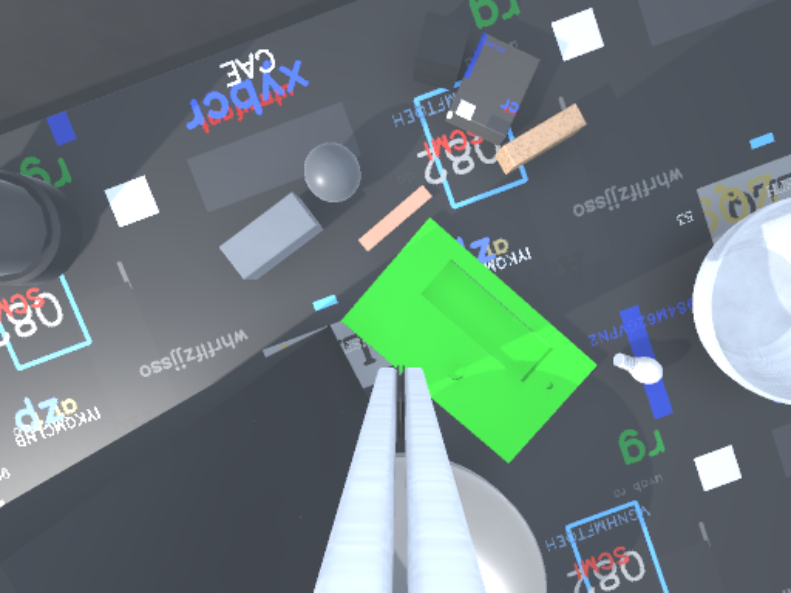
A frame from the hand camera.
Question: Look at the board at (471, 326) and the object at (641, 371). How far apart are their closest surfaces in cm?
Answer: 1.4 cm.

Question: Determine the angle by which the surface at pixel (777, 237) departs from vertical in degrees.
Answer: 53°.

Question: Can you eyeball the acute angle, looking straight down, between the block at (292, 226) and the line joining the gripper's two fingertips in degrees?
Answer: 37°.

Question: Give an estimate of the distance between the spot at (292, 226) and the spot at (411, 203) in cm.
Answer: 9.8 cm.

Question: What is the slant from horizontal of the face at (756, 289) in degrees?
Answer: 0°.

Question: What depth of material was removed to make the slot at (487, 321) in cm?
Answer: 0.6 cm.

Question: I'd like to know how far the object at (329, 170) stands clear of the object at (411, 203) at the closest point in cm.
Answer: 3.0 cm.

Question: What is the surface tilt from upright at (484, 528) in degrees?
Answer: 47°.

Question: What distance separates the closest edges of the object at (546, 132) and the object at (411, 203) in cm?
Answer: 6.4 cm.

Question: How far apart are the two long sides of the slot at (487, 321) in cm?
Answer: 3.8 cm.

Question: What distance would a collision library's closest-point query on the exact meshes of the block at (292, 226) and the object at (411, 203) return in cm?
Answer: 3.1 cm.

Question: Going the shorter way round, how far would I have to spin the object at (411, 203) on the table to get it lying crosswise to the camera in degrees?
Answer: 40°.

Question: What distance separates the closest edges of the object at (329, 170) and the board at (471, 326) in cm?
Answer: 5.8 cm.

